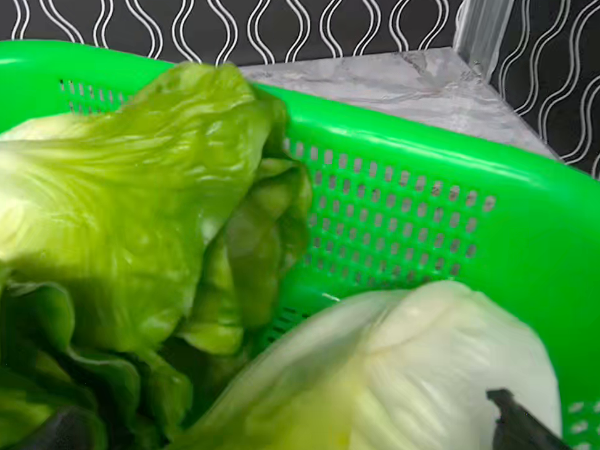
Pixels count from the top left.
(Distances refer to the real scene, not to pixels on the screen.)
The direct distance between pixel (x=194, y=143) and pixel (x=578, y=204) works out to 6 inches.
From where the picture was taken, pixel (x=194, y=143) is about 6 inches away.
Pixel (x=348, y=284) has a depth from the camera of 10 inches.
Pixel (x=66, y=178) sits 6 inches from the camera.
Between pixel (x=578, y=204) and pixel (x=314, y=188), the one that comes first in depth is pixel (x=578, y=204).
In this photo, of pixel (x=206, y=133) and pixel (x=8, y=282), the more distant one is pixel (x=206, y=133).
